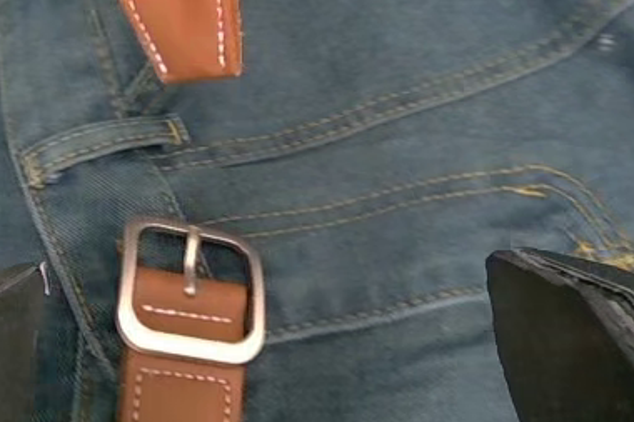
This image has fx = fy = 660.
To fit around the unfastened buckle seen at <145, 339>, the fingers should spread 35 mm.
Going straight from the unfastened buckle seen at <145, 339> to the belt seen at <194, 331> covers 11 mm.
